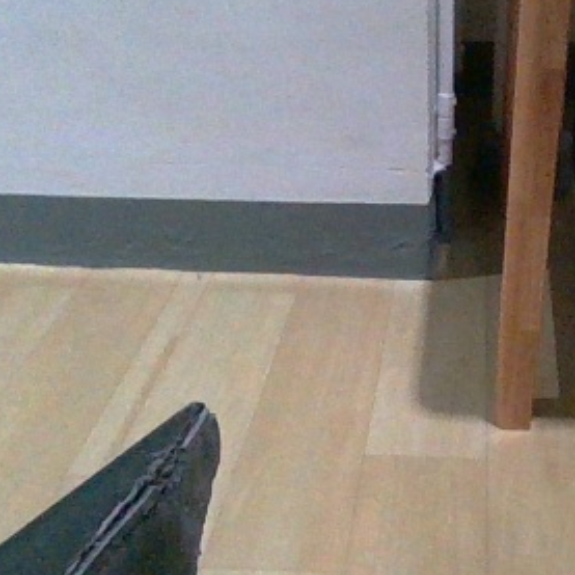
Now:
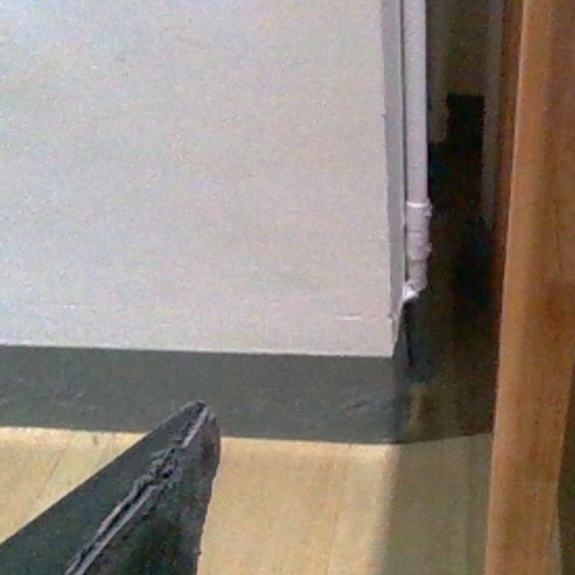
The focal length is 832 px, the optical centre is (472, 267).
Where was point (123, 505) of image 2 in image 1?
on the gripper
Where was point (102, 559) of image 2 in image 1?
on the gripper
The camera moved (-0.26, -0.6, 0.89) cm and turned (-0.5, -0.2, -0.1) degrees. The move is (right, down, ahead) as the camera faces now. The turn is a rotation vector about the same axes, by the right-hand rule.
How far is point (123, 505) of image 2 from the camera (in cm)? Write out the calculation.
Match in image 1: it moves with the camera, so can't triangulate
Estimated depth ≈ 8.0 cm
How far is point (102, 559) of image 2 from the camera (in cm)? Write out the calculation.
Match in image 1: it moves with the camera, so can't triangulate
Estimated depth ≈ 7.5 cm
